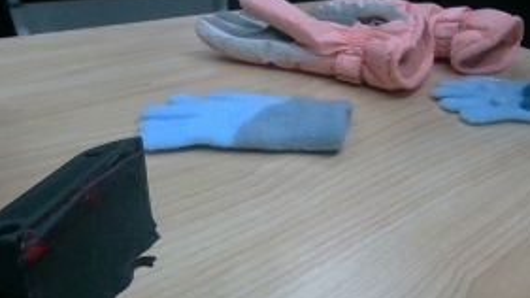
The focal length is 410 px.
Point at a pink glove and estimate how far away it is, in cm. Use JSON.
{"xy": [378, 53], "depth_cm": 30.9}
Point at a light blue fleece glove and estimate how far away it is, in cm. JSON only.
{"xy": [489, 99], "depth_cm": 31.6}
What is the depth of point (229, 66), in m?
0.37
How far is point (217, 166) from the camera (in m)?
0.23
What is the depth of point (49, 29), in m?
1.43
